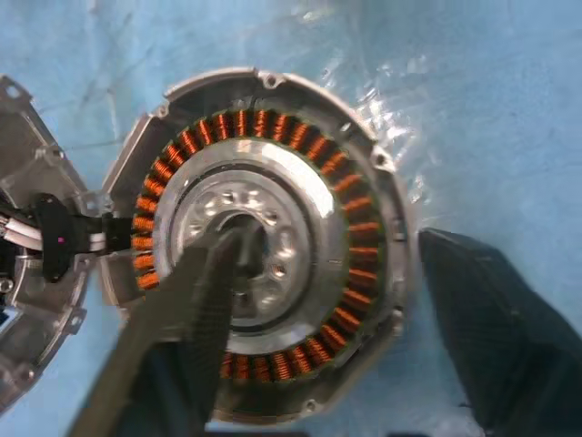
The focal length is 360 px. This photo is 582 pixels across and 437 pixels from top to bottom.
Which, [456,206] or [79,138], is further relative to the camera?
[79,138]

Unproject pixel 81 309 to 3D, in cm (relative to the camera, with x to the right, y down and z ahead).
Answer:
(-6.1, 2.6, 10.2)

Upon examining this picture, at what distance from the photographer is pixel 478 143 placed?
4.23 inches

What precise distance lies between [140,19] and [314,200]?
10.9 centimetres

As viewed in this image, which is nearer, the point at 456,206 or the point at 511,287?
the point at 511,287

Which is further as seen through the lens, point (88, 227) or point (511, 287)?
point (88, 227)

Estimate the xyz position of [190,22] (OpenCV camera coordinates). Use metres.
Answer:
(-0.040, -0.075, 0.135)

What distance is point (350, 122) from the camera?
9.9 cm

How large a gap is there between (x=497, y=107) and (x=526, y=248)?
0.042 metres

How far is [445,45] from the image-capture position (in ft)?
0.364

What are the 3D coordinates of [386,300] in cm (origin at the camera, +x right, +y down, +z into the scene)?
(2.5, 2.2, 9.8)

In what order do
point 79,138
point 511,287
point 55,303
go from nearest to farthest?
point 511,287 → point 55,303 → point 79,138

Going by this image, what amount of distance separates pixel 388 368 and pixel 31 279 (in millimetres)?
104

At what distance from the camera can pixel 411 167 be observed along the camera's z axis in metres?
0.112

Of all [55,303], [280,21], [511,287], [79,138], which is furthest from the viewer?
[79,138]

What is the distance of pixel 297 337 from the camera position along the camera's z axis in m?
0.102

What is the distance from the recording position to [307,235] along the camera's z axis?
100 mm

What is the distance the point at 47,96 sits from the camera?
153 mm

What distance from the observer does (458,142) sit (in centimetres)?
10.9

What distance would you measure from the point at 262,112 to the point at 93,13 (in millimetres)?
104

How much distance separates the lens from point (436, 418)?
107 millimetres

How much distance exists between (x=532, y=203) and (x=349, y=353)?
0.068 metres

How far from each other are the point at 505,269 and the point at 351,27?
9.0 centimetres
